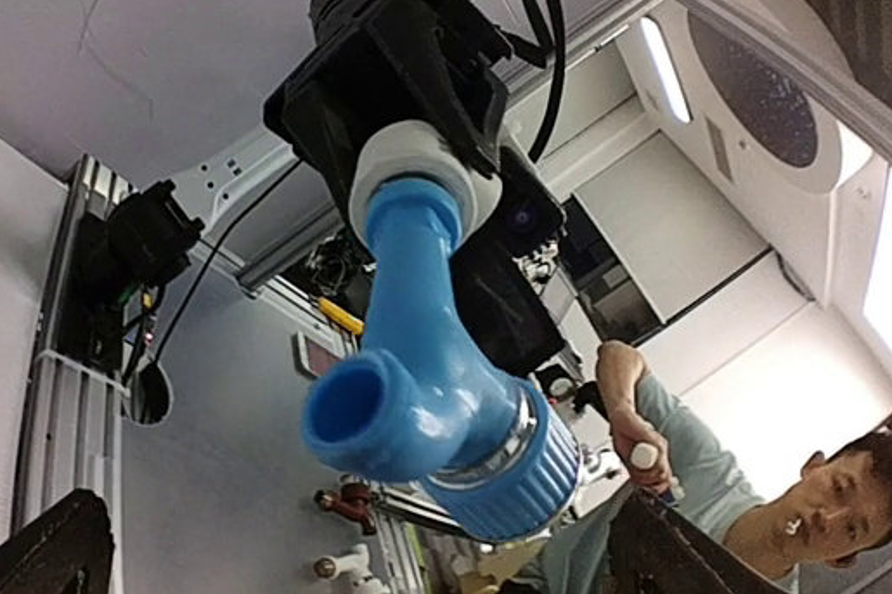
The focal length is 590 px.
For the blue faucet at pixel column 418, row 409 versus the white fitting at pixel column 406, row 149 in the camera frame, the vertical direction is down.
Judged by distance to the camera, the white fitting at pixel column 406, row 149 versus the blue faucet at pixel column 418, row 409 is farther.
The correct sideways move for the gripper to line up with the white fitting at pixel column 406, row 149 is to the right.
